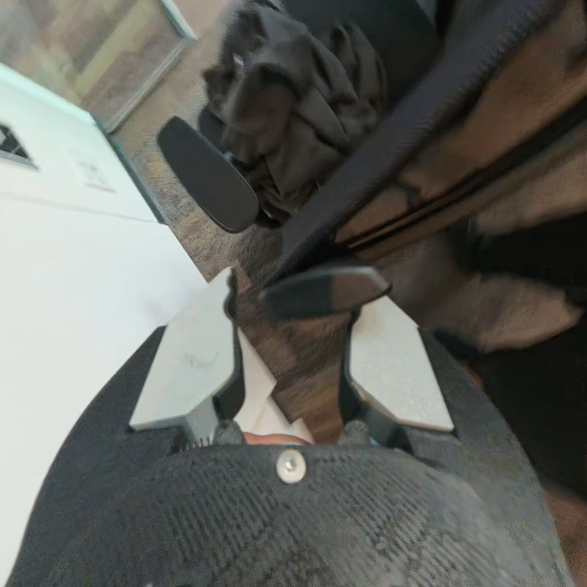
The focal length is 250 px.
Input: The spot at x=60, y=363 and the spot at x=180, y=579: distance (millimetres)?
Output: 678mm
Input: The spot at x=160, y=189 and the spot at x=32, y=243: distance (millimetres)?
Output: 665mm
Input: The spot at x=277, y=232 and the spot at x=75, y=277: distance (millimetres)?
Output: 701mm
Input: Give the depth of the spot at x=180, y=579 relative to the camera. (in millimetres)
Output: 37mm
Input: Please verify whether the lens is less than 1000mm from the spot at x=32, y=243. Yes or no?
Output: yes
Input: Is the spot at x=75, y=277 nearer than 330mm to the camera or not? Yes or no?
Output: no
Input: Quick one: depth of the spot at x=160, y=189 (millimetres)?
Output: 1158mm
